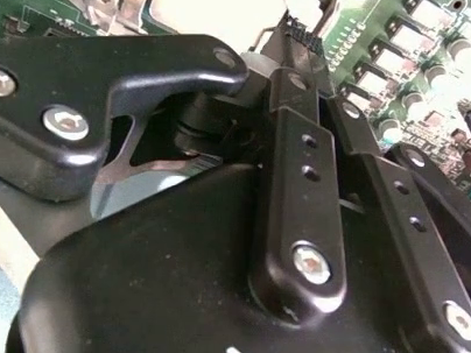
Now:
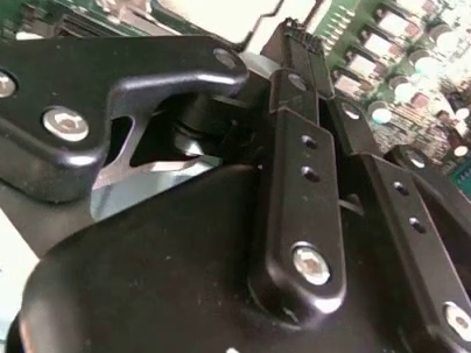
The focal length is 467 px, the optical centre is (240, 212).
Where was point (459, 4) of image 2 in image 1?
out of view
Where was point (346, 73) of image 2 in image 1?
[356, 91]
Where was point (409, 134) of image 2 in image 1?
hidden
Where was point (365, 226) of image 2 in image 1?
on the gripper
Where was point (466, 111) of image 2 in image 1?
out of view
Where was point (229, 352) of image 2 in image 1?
on the gripper
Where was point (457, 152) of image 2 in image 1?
out of view
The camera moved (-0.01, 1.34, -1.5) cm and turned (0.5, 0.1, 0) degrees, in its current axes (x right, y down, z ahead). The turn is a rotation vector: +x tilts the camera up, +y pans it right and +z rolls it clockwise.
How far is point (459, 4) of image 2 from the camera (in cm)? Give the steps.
Same point in image 1: out of view, so can't triangulate
Depth ~ 18.4 cm
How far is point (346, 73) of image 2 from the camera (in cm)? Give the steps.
Same point in image 1: (356, 91)
Lens distortion: small
Corrected for the turn = (356, 91) rotated by (-0.5, -0.1, 0) degrees = (355, 95)
Disparity in y = 95 - 73 = 22 px
Pixels from centre = 95 - 212 = -117 px
Depth = (focal length * move down - pixels from centre * move ahead) / disparity = (467 * 1.34 - (-117) * (-1.5)) / 22 = (625.78 - 175.5) / 22 = 450.28 / 22 = 20.5 cm
